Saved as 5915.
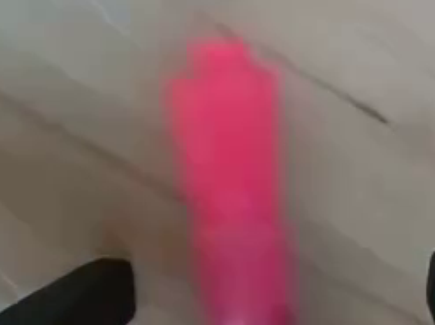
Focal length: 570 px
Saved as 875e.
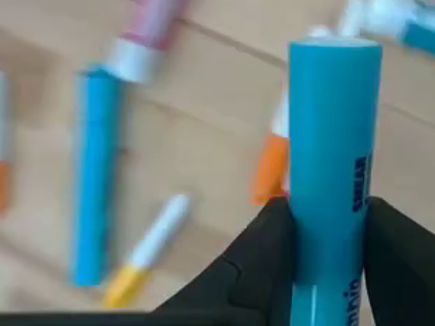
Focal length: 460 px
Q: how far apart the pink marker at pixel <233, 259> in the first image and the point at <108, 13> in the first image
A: 1.8 in.
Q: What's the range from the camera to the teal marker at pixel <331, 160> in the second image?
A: 3.4 in.
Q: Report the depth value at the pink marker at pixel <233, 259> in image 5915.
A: 3.7 in.
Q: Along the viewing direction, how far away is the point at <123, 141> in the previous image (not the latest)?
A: 3.7 in.
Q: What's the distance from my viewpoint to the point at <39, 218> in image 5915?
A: 3.8 in.
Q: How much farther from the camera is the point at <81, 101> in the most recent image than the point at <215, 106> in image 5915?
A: 5.7 in.
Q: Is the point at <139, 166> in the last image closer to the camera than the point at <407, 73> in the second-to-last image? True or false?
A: False.
